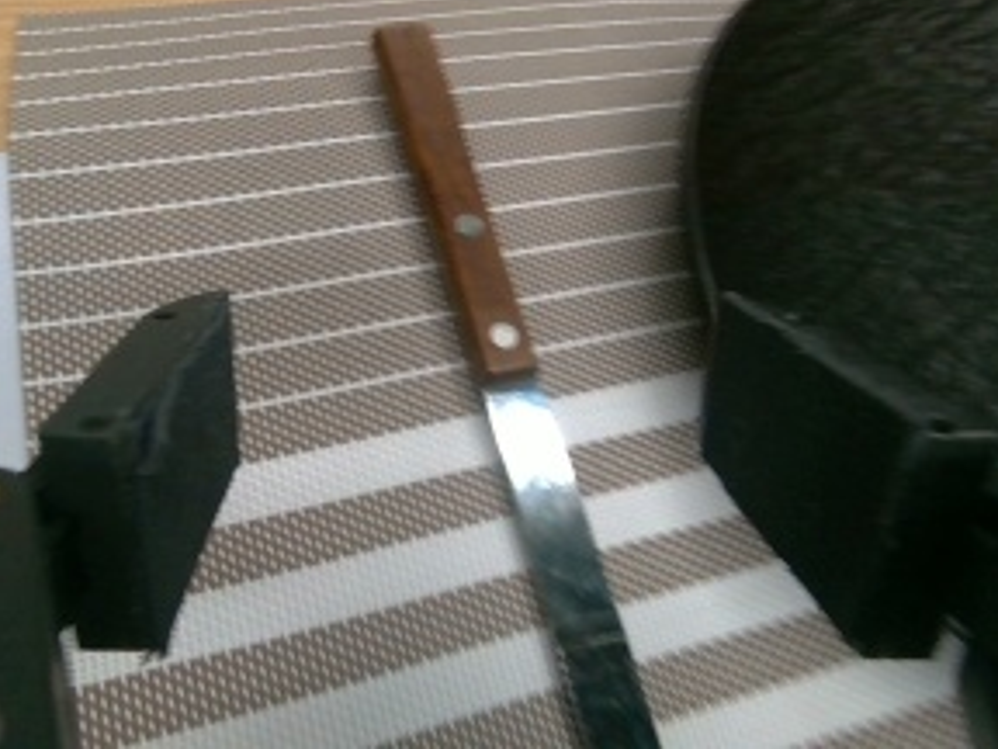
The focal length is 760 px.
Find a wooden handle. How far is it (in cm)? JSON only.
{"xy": [490, 317], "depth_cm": 16.5}
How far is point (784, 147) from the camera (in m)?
0.191
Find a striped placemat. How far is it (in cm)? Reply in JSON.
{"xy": [209, 175], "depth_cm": 18.0}
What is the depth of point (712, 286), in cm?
16.0
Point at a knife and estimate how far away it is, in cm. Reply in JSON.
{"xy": [587, 629], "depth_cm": 14.8}
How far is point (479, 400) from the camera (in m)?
0.167
